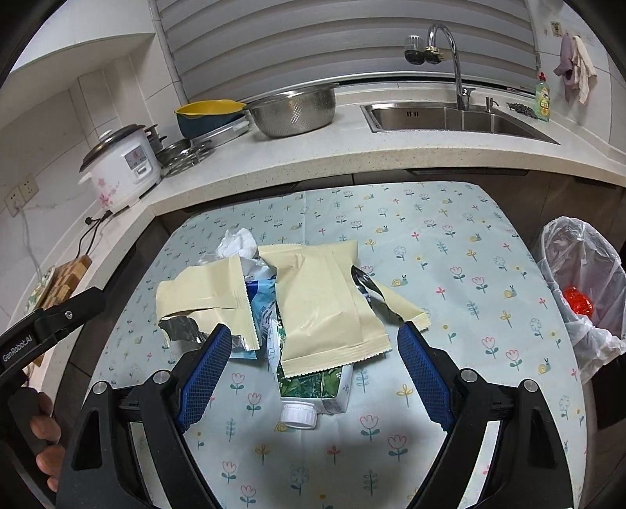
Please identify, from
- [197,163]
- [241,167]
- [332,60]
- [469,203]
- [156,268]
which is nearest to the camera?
[469,203]

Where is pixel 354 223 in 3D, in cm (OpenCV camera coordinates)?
(6.0, -5.9, 35.6)

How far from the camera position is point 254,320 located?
0.726 feet

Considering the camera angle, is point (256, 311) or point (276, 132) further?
point (276, 132)

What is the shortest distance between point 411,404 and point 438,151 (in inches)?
15.72

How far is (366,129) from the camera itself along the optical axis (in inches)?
19.20

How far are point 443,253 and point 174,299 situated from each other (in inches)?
12.06

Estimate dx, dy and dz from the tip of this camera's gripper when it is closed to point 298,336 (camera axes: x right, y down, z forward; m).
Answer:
(-0.013, 0.019, 0.049)

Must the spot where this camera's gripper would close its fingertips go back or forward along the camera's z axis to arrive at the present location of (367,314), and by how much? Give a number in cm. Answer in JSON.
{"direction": "forward", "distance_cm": 5.5}

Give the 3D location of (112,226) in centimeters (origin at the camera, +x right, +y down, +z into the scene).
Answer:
(-57.4, -10.6, 50.4)

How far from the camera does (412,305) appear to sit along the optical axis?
208 mm

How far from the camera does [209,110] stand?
0.78 meters

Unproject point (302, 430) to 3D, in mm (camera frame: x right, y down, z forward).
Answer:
(-11, 143, 173)

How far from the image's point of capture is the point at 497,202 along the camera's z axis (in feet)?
1.36

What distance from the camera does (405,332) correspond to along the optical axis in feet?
0.34

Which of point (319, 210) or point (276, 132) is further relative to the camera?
point (276, 132)

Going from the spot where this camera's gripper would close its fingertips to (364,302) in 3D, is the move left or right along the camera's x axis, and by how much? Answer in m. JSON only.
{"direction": "right", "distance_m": 0.038}

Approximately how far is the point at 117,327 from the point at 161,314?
25.5 centimetres

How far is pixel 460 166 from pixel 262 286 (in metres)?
0.41

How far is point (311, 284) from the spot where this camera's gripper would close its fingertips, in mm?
74

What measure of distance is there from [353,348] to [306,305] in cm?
5.1

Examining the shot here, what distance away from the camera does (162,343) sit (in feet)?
0.90

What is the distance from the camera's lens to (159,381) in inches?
2.57

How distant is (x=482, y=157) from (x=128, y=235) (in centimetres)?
76.5

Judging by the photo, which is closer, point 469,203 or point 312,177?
point 469,203

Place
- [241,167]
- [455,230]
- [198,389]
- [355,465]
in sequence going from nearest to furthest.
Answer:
[198,389] < [355,465] < [455,230] < [241,167]

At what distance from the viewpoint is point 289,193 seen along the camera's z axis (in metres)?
0.47
